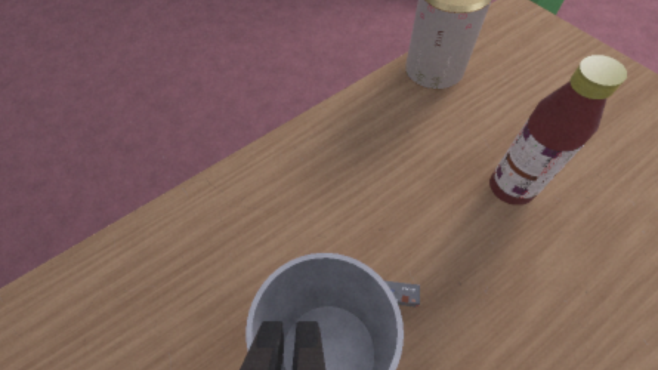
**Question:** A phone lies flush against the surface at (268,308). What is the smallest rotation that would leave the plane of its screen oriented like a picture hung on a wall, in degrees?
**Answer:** about 1°

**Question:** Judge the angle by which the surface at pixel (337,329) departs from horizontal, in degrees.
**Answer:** about 0°

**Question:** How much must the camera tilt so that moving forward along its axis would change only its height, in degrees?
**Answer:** about 32°

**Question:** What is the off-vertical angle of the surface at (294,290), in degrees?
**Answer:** about 2°

